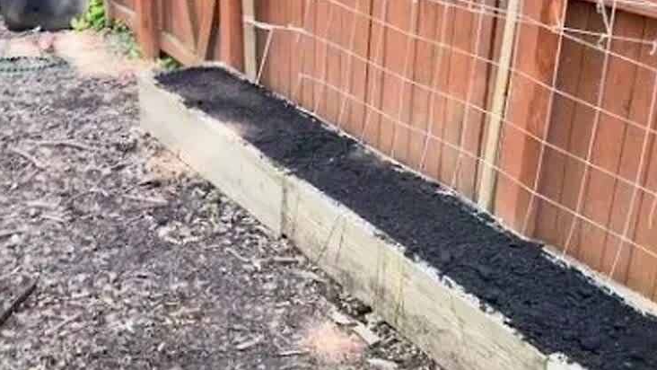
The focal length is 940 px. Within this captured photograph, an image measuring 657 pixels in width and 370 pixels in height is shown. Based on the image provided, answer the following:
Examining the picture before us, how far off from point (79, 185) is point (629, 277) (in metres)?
2.58

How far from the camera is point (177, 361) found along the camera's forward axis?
3.18 metres

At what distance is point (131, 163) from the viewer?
15.4ft

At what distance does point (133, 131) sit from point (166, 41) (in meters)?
1.20

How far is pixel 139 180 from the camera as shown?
178 inches

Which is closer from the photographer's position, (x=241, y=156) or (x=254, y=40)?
(x=241, y=156)

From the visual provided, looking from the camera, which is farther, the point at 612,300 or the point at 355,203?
the point at 355,203

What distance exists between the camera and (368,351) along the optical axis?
324cm

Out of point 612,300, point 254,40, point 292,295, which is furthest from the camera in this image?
point 254,40

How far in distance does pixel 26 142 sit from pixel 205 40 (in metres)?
1.16

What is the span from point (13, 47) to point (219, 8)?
208 cm

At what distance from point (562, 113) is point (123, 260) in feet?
5.99

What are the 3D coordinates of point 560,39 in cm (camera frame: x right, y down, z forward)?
(77, -48, 308)

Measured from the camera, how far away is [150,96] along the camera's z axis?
4884mm

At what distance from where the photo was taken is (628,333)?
9.25ft

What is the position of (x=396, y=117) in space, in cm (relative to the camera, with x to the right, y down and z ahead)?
(29, -29, 401)

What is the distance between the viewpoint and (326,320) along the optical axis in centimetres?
342

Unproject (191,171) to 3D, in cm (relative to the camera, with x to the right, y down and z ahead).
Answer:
(-66, -7, 458)

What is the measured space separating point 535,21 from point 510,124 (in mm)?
386

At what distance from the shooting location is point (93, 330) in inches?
132

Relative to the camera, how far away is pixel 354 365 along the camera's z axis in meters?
3.17

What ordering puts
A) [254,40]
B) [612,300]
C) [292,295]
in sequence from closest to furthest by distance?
[612,300] → [292,295] → [254,40]

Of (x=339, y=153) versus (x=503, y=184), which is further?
(x=339, y=153)
